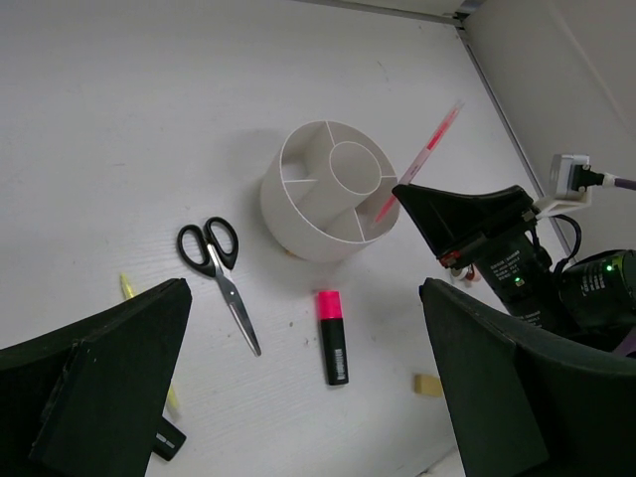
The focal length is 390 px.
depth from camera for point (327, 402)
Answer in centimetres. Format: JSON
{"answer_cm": 42.2}
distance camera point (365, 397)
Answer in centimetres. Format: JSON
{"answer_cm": 44.4}
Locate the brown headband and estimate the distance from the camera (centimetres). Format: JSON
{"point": null, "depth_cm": null}
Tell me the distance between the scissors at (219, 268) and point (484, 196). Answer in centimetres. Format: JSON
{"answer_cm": 27.8}
